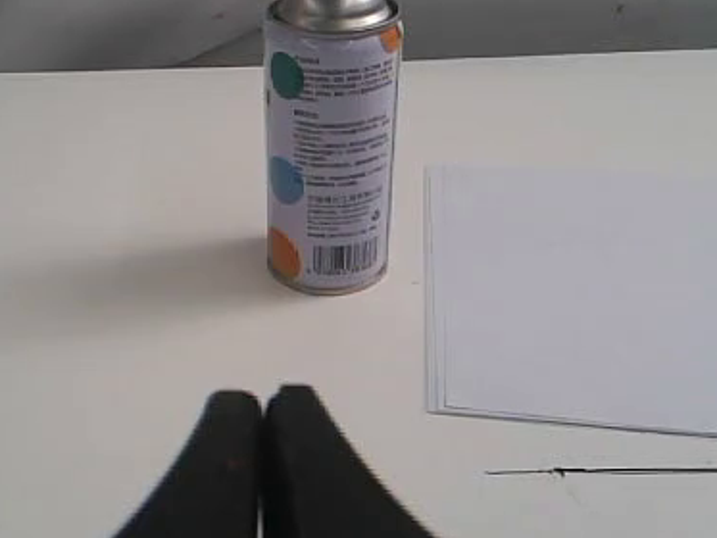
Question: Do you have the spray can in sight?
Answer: Yep.

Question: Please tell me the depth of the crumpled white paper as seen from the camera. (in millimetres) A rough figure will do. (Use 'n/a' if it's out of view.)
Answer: n/a

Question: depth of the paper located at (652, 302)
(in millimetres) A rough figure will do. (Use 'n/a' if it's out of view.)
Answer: About 463 mm.

